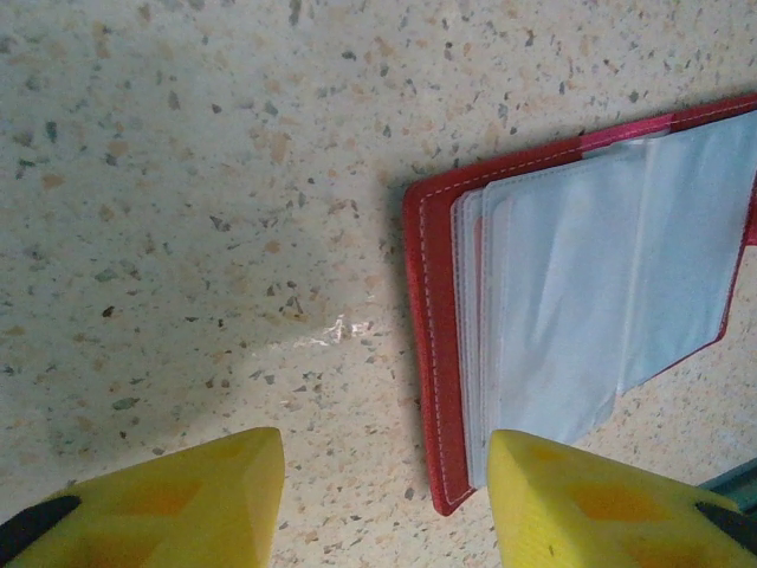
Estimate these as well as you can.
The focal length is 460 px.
In the gripper's forward direction, the gap from the tips to the wallet measures 50 mm.
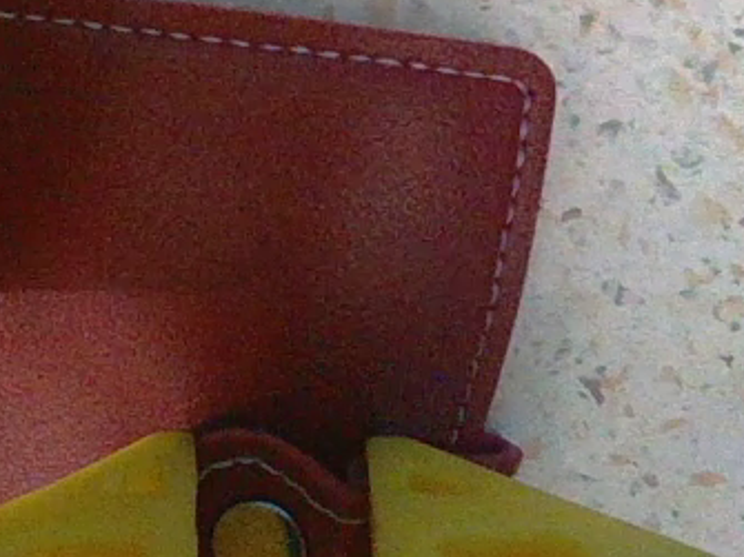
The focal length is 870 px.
In the gripper's forward direction, the gap from the tips to the red card holder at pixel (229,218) measures 8 mm.
